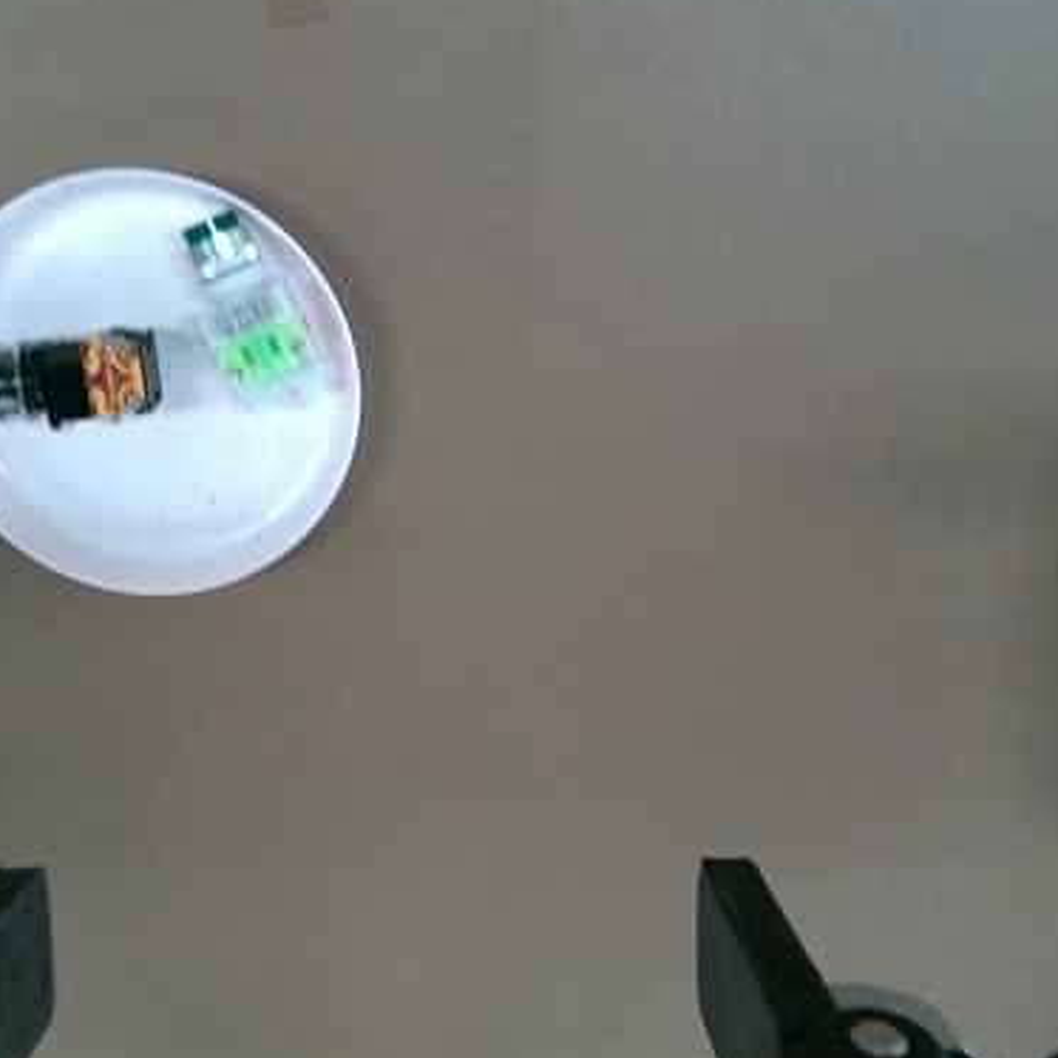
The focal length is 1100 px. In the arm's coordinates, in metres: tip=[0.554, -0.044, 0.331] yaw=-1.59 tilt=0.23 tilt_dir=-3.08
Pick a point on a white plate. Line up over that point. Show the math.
White plate: pixel (194, 494)
Where the gripper would land: (411, 375)
Gap right in the image ≈ -0.100 m
Gap up in the image ≈ -0.053 m
Image right, in the arm's axes = (cos(yaw), sin(yaw)) = (cos(-1.59), sin(-1.59)) = (-0.019, -1.000)
Image up, in the arm's axes = (-sin(yaw), cos(yaw)) = (1.000, -0.019)
Move = gap right × image right + gap up × image up = -0.100 × (-0.019, -1.000) + (-0.053) × (1.000, -0.019) = (-0.051, 0.101) m
New position = tip + move = (0.554, -0.044) + (-0.051, 0.101) = (0.503, 0.057) m
Distance to move = √((-0.051)² + 0.101²) = 0.113 m
Lined up before moving (within 0.02 m)? 0.113 ≥ 0.02, so no
